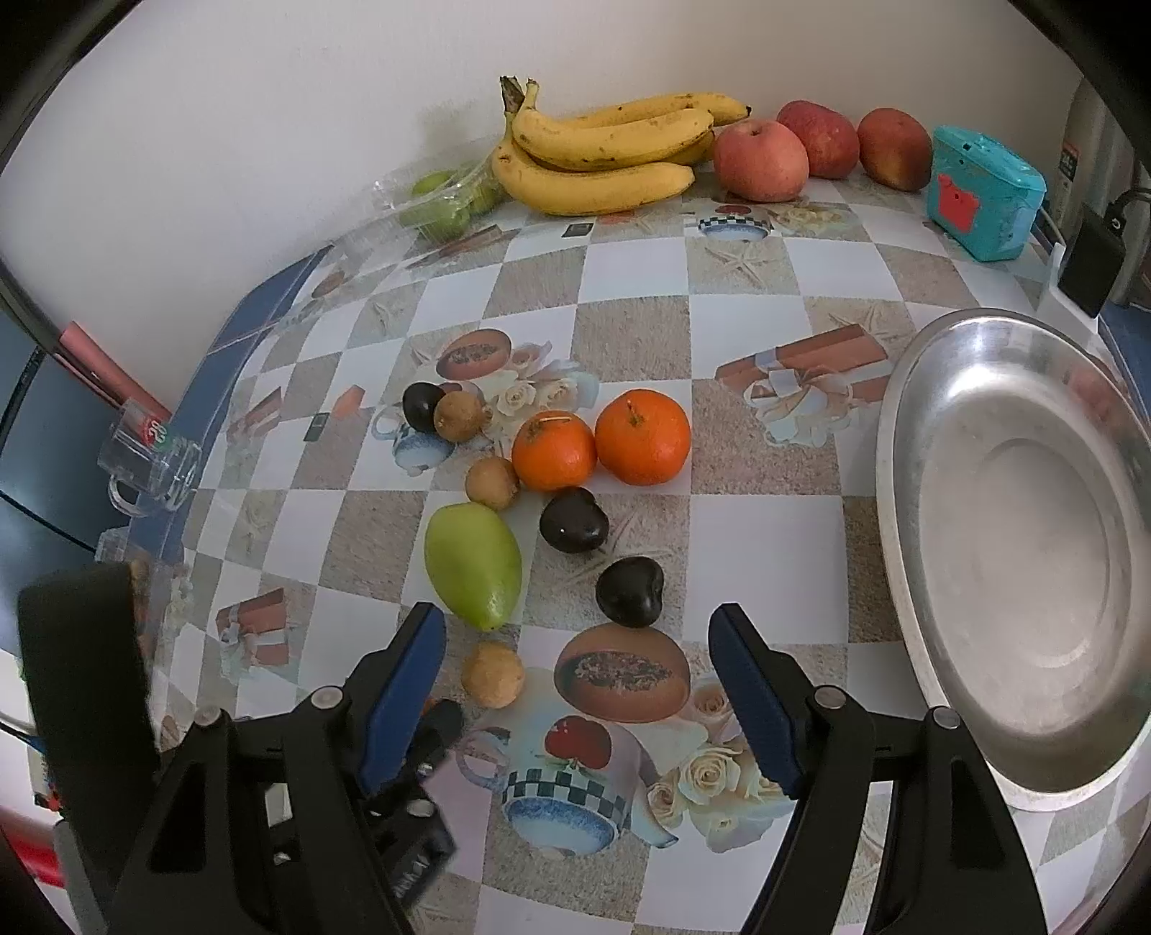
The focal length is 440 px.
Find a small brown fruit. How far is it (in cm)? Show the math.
Position in the image: (493, 485)
Opposite edges: (468, 471), (518, 492)
Apparent size = √((518 − 468)² + (492 − 471)²) = 54 px
Actual size ≈ 2.4 cm
Depth = focal length × actual size ÷ apparent size = 440 × 2.4 ÷ 54 = 19.6 cm
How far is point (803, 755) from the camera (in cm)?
6.1
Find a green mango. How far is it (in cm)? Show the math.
Position in the image: (469, 546)
Opposite edges: (462, 502), (485, 630)
Apparent size = √((485 − 462)² + (630 − 502)²) = 130 px
Actual size ≈ 5.1 cm
Depth = focal length × actual size ÷ apparent size = 440 × 5.1 ÷ 130 = 17.3 cm
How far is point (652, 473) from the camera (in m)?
0.17
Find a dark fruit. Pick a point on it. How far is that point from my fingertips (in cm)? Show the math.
Where the fingertips would meet: at (576, 616), depth ≈ 12.9 cm
Dark fruit: at (629, 589), depth ≈ 15.4 cm
Ahead = object depth − fingertip depth = 15.4 − 12.9 = 2.5 cm
Right of the fingertips ≈ 1.9 cm
Down from the fingertips ≈ -0.3 cm
Total distance = √(ahead² + right² + down²) = √(2.5² + 1.9² + (-0.3)²) = 3.2 cm
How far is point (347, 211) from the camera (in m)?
0.44
